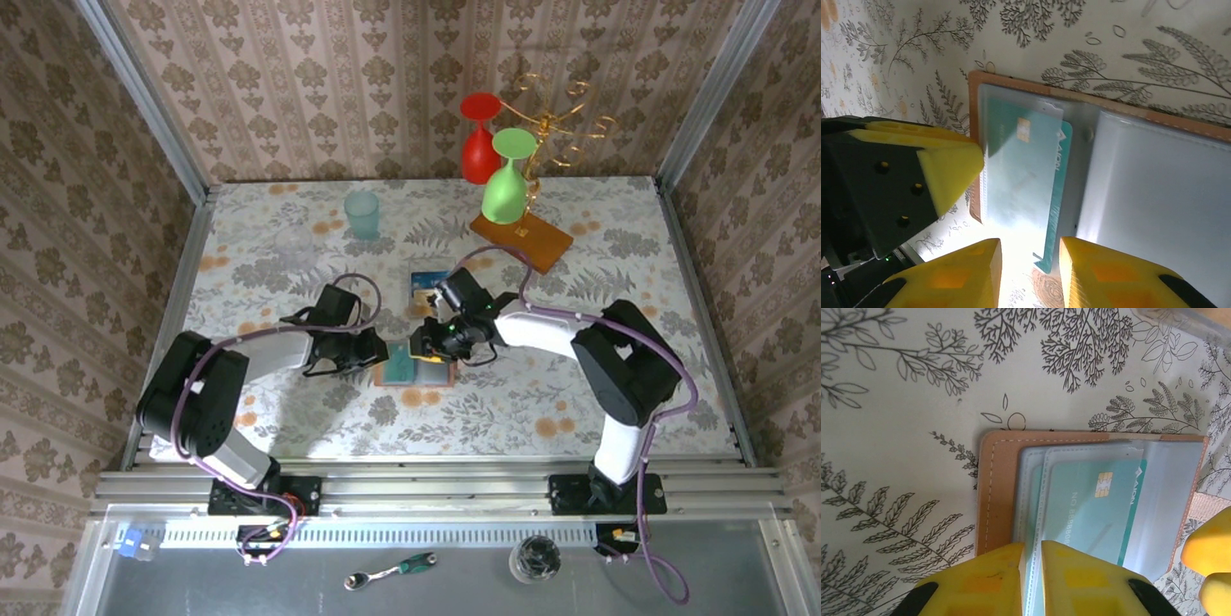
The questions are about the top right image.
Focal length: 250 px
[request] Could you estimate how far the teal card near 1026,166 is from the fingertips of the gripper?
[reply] 46 mm
